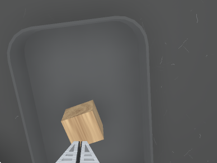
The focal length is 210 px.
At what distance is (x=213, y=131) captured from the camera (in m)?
0.298

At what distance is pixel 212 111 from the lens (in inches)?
11.42

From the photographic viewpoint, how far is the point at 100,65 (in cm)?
26.3

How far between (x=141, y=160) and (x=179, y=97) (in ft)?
0.349

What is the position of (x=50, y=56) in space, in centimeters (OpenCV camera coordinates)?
(-7.3, -3.0, 25.7)

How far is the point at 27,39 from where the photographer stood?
9.87 inches

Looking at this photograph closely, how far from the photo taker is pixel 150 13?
25.5 centimetres

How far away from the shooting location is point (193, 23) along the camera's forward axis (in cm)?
26.1

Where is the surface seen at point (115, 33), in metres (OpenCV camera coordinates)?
(0.008, -0.057, 0.255)

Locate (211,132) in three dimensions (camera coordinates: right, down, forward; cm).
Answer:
(14.4, 7.2, 29.8)

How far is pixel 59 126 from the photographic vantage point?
279 millimetres

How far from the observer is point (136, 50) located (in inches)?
10.29

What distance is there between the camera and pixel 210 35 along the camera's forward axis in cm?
26.6
